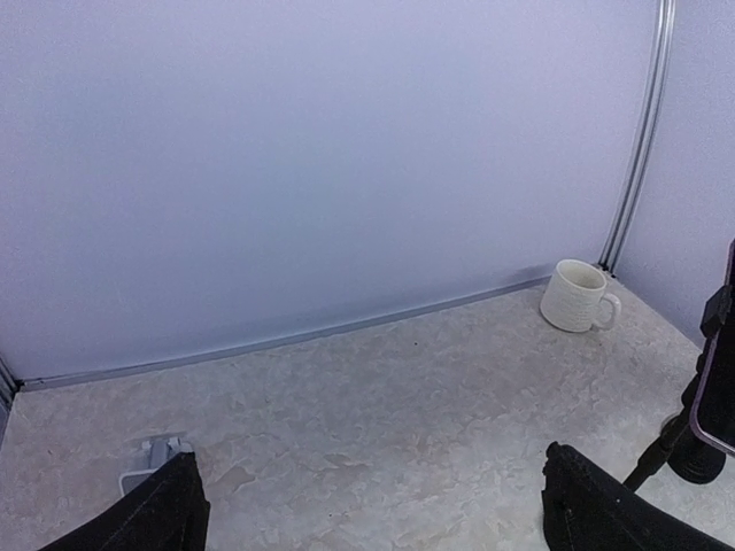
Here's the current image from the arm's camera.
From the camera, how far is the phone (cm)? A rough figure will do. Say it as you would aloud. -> Fifteen centimetres.
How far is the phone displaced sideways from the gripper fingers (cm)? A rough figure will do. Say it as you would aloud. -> Right by eighteen centimetres.
